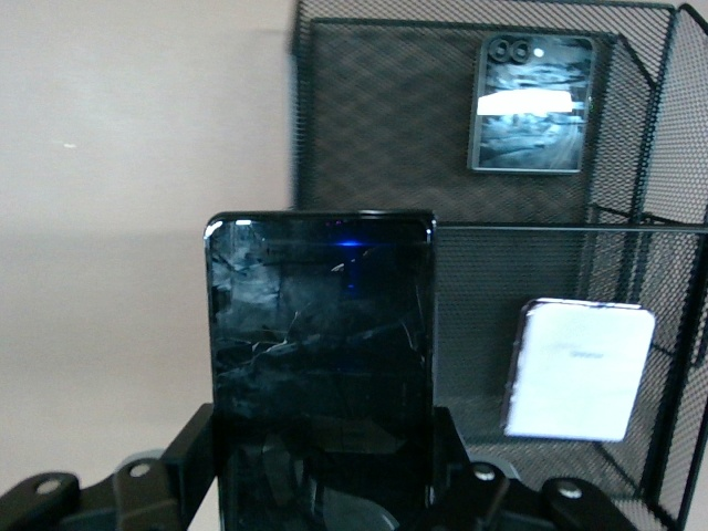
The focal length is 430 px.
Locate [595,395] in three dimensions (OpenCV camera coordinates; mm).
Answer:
(140, 75, 249)

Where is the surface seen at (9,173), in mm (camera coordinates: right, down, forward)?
(-273, -74, 333)

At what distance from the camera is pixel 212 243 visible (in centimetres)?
13.4

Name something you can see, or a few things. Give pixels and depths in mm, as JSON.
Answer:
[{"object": "pale lilac phone", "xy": [578, 370], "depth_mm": 245}, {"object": "long black phone", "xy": [321, 354], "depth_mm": 138}, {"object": "small black phone", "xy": [531, 102], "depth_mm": 267}]

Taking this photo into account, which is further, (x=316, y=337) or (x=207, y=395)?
(x=207, y=395)

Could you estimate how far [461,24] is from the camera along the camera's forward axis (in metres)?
0.33

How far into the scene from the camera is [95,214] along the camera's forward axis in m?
0.34

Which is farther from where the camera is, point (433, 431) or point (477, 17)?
point (477, 17)

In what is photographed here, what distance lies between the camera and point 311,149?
343 millimetres

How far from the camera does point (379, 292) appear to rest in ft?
0.44

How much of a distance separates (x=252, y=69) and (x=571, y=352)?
0.975 ft

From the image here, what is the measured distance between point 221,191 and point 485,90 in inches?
8.36

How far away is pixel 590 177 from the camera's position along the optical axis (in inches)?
14.31

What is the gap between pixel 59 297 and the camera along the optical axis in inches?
14.17

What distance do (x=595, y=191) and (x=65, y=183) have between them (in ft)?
1.43

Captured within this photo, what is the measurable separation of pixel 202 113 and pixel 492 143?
21.9 cm

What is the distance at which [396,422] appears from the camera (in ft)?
0.46

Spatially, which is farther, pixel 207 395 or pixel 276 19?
pixel 207 395
